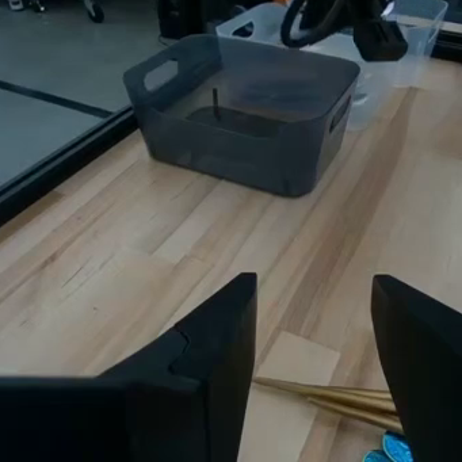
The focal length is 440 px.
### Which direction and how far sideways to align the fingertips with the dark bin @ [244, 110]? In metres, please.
It's 0.05 m to the left.

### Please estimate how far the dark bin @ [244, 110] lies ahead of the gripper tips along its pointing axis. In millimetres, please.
Around 425 mm to go.

